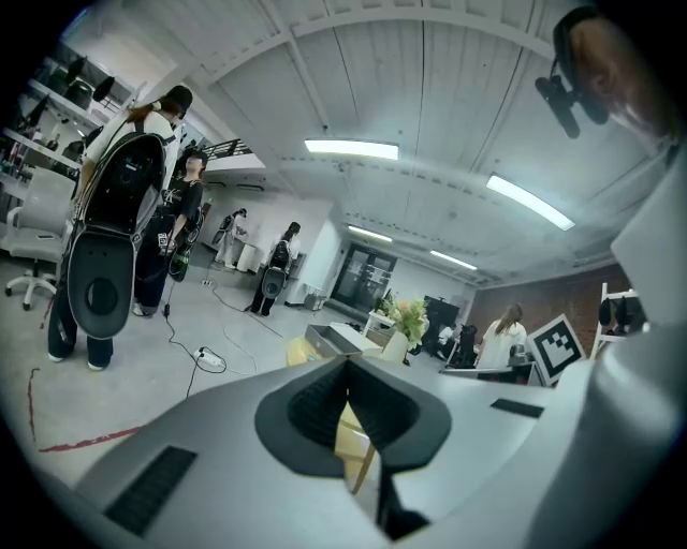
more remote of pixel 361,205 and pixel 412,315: pixel 361,205
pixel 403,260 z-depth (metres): 4.99
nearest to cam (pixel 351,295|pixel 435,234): pixel 435,234
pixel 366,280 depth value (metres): 5.11
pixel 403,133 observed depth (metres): 1.49
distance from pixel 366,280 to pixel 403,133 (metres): 4.06
